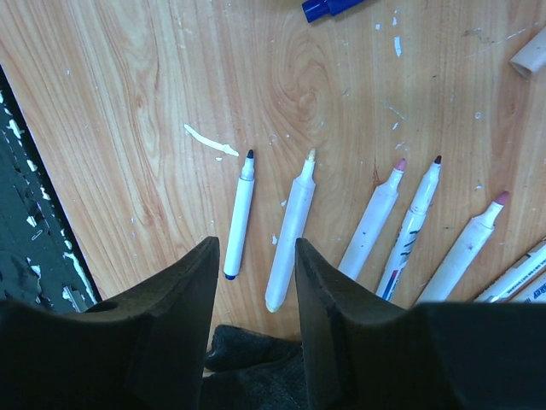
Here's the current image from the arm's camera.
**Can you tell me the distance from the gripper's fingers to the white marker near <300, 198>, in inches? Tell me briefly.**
Approximately 1.9 inches.

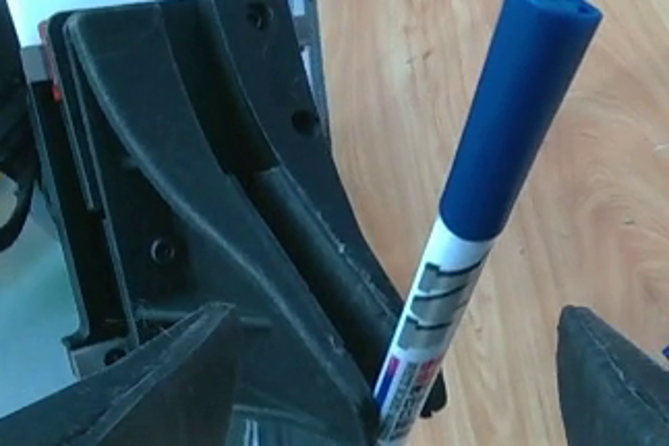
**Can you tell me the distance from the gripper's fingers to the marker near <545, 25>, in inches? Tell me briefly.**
Approximately 2.7 inches.

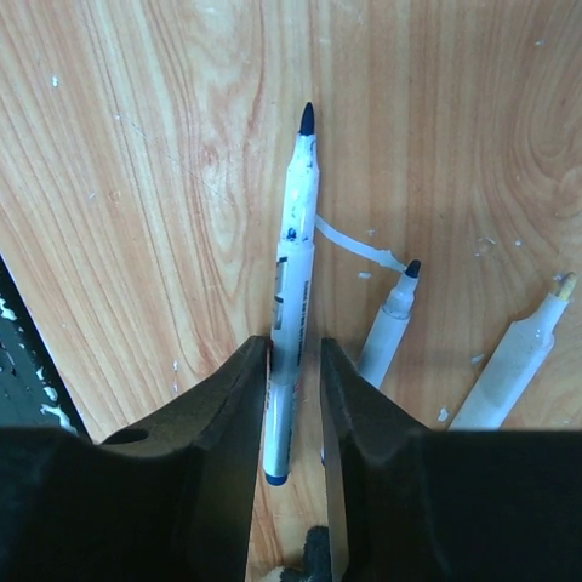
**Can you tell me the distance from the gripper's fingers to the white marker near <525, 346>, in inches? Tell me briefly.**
Approximately 2.7 inches.

